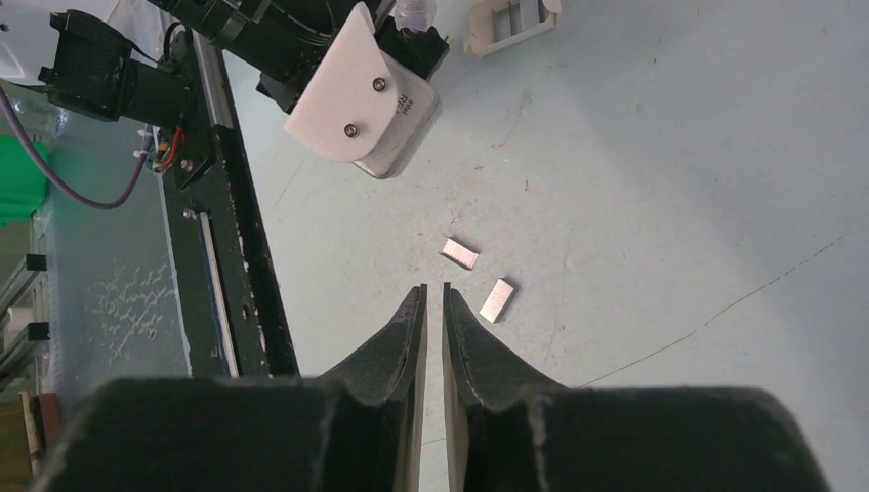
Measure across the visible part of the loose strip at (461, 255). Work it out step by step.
Physical size ≈ 2.5 cm
Endpoints: (444, 245), (474, 263)
Size in the image = √((474 - 444)² + (263 - 245)²) = 35 px
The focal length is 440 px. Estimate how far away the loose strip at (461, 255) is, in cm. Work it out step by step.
Depth = focal length · physical size / size in the image = 440 · 2.5 / 35 = 31.4 cm
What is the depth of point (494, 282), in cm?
28.2
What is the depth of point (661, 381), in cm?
22.5
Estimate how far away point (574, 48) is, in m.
0.269
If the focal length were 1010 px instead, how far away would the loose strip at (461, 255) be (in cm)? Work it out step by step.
Depth = focal length · physical size / size in the image = 1010 · 2.5 / 35 = 72.1 cm
